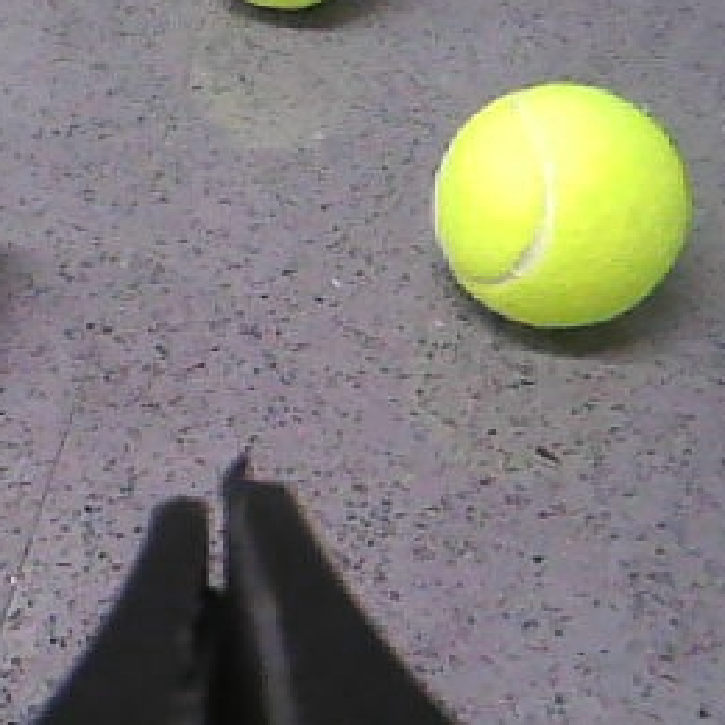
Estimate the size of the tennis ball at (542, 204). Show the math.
Physical size ≈ 6.6 cm
Edges: (433, 204), (687, 204)
Apparent size = 687 - 433 = 254 px
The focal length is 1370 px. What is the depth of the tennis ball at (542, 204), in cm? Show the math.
Distance from the camera = focal length × physical size / apparent size = 1370 × 6.6 / 254 = 35.6 cm
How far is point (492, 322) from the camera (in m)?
0.39
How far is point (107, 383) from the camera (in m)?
0.37
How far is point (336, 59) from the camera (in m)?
0.50
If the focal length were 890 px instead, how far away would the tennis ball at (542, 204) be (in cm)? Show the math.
Distance from the camera = focal length × physical size / apparent size = 890 × 6.6 / 254 = 23.1 cm
